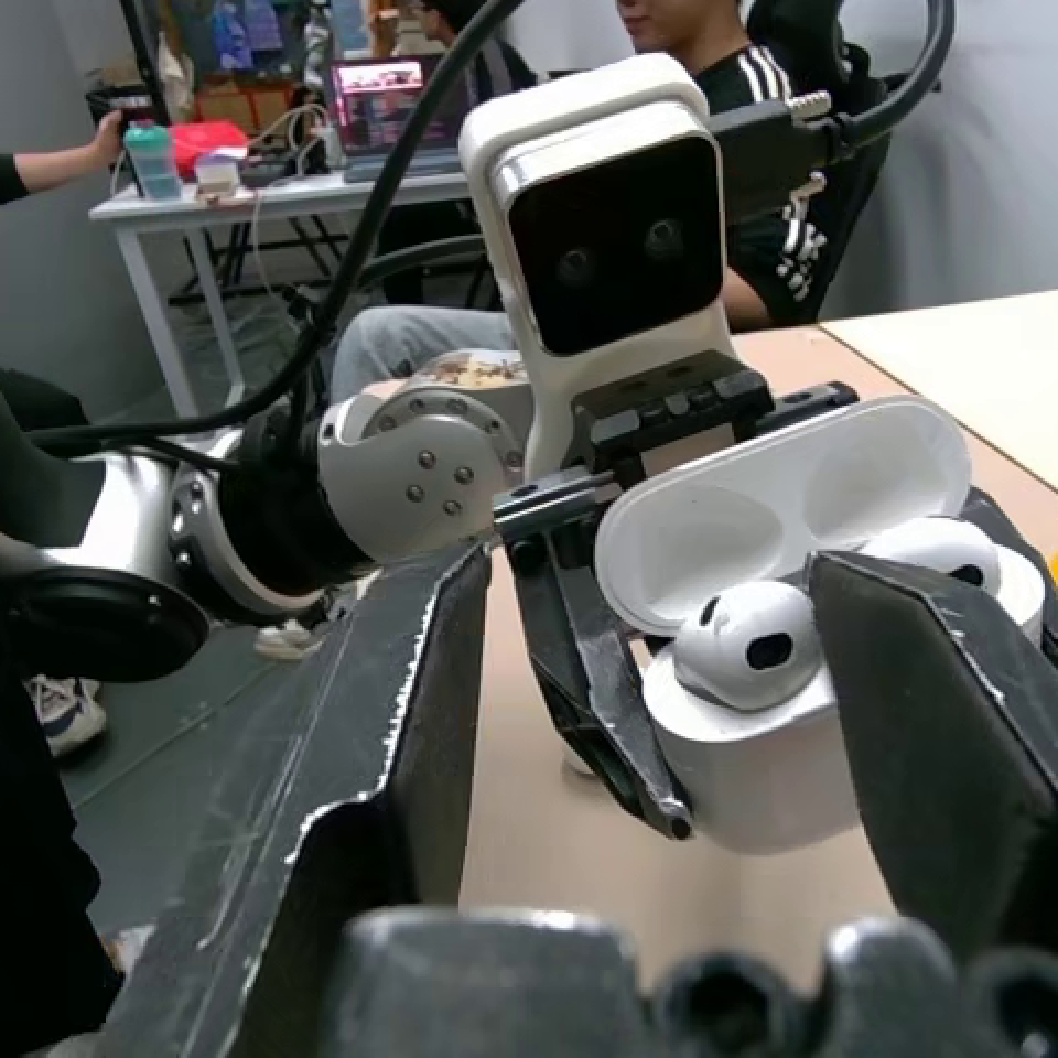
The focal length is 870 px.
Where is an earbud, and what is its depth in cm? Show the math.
Position in the image: (748, 649)
Endpoints: (732, 586), (758, 709)
Size in pixels = √((758 - 732)² + (709 - 586)²) = 126 px
Physical size ≈ 1.5 cm
Depth = focal length · physical size / size in pixels = 870 · 1.5 / 126 = 10.4 cm
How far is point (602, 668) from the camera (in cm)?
13.4
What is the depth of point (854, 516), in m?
0.117
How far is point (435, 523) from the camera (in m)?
0.265
